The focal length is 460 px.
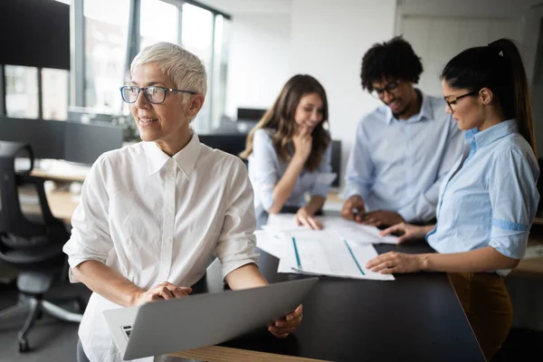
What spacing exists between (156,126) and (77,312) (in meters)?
2.43

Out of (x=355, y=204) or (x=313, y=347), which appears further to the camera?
(x=355, y=204)

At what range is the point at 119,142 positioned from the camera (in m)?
3.04

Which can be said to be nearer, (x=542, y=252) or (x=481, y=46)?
(x=481, y=46)

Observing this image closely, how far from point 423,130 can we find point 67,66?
1626 millimetres

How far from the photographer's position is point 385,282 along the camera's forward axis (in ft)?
4.56

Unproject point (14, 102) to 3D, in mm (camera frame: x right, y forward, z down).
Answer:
(-1207, 2168, -367)

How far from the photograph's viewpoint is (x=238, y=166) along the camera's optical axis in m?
1.31

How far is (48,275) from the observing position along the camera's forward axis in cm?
290

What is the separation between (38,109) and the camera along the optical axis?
2428mm

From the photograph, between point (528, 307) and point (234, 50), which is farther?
point (234, 50)

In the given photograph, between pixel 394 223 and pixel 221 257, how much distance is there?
103 centimetres

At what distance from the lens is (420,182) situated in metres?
2.14

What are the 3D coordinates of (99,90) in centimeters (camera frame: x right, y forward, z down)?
(-116, 310, -60)

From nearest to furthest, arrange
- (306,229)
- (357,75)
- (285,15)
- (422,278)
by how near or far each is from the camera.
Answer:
(422,278), (306,229), (357,75), (285,15)

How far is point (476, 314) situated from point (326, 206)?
2265mm

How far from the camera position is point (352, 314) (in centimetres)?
116

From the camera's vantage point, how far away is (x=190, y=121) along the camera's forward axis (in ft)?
4.25

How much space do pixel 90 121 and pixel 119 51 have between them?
1301 mm

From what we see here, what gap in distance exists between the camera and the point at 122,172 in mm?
1204

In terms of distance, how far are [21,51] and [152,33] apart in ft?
1.81

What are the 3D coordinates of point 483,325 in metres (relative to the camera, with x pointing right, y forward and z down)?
(0.75, 1.63, 0.51)

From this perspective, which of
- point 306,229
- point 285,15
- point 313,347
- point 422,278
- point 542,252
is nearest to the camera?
point 313,347
